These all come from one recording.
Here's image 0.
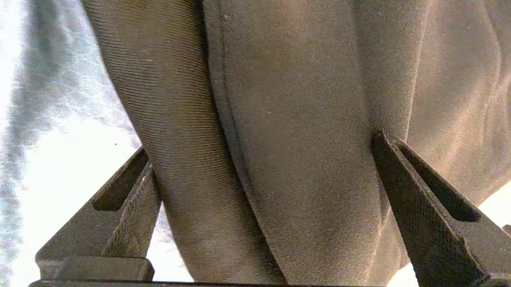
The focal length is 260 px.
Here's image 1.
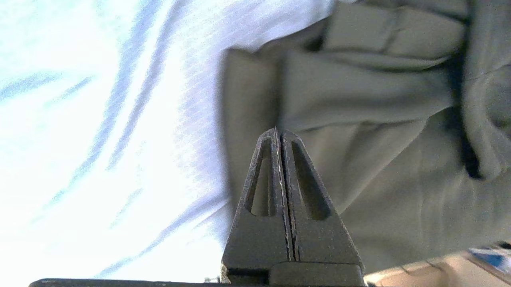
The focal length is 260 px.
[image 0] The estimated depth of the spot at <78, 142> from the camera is 11.2 cm.
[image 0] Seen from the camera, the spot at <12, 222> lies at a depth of 10.6 cm.
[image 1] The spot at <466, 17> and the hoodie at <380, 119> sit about 14.2 cm from each other.
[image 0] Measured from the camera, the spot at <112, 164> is 12.1 cm away.
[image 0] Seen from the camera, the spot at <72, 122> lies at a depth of 10.9 cm.
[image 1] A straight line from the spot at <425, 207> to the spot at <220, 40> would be 28.4 cm long.
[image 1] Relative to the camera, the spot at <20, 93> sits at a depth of 20.3 cm.
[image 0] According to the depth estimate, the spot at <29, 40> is 9.5 cm from the camera.
